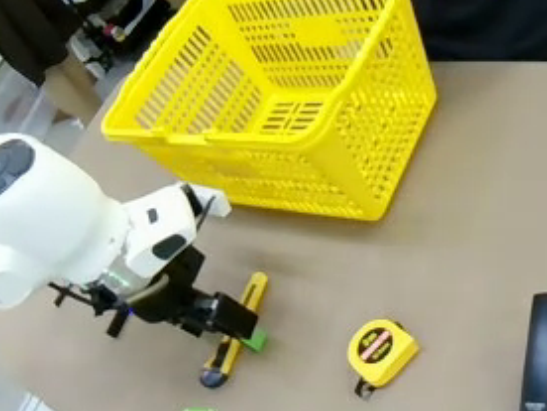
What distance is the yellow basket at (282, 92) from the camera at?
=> It's 1017 millimeters away.
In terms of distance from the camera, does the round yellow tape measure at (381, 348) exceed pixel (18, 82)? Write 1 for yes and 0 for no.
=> 0
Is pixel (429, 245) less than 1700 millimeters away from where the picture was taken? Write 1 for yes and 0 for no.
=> 1
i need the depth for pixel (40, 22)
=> That's 2387 millimeters.
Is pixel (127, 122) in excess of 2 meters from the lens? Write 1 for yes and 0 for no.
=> 0
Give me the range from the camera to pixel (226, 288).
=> Around 864 millimeters.
